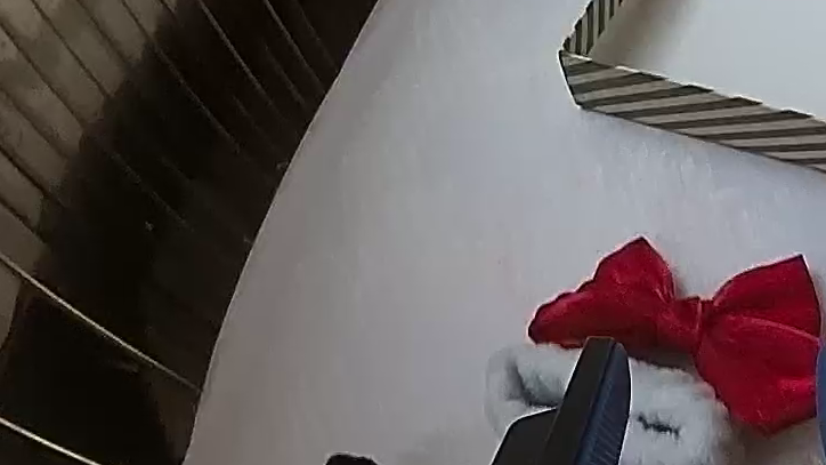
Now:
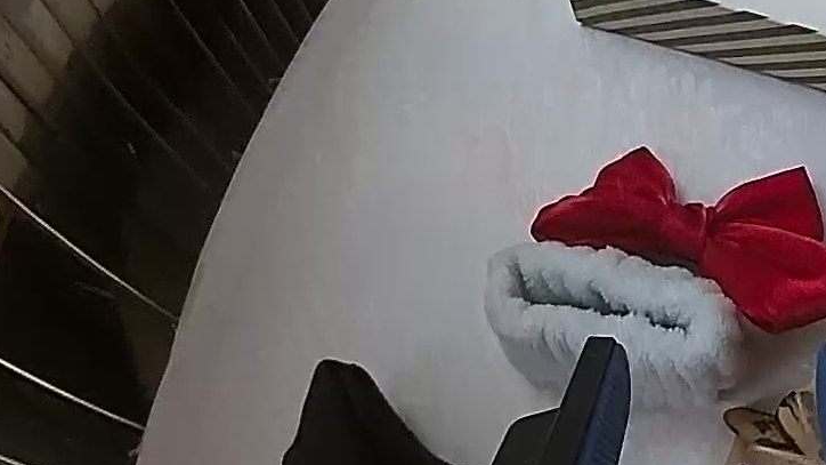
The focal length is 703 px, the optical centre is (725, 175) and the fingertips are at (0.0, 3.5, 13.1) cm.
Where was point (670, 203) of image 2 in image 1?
[666, 298]
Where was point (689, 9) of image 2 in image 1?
[685, 95]
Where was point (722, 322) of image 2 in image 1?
[713, 427]
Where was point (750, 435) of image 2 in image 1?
out of view
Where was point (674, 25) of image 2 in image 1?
[672, 110]
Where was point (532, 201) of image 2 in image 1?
[531, 299]
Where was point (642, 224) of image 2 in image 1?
[639, 321]
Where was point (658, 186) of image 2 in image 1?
[656, 279]
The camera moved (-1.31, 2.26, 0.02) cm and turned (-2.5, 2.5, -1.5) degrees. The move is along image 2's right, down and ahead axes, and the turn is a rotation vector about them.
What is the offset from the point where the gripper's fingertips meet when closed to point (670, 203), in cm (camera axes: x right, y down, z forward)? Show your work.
Match in image 1: (666, 298)
Lens distortion: small
Corrected for the turn = (666, 298) rotated by (2.5, -2.5, 1.5) degrees = (633, 265)
Shift in y = 265 - 203 = 62 px
Pixels from centre = 265 - 175 = 90 px
Depth = (focal length * move down - pixels from centre * move ahead) / shift = (703 * 2.26 - 90 * 0.02) / 62 = (1588.78 - 1.8) / 62 = 1586.98 / 62 = 25.6 cm
Right of the camera = (x - centre x) * depth / focal length = (670 - 725) * 25.6 / 703 = -2.0 cm
Down from the camera = (y - centre y) * depth / focal length = (203 - 175) * 25.6 / 703 = 1.0 cm
Offset = (right, down, depth) - fingertips = (-2.0, 1.0, 25.6) - (0.0, 3.5, 13.1) = (-2.0, -2.5, 12.5) cm
Would the fingertips close on that exact spot? no
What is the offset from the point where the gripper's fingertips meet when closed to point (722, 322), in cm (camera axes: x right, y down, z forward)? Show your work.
Match in image 1: (713, 427)
Lens distortion: too large to triangulate
Depth by eye: about 19.8 cm
Right of the camera = (x - centre x) * depth / focal length = (722 - 725) * 19.8 / 703 = -0.1 cm
Down from the camera = (y - centre y) * depth / focal length = (322 - 175) * 19.8 / 703 = 4.1 cm
Offset = (right, down, depth) - fingertips = (-0.1, 4.1, 19.8) - (0.0, 3.5, 13.1) = (-0.1, 0.6, 6.7) cm
Would the fingertips close on that exact spot? no
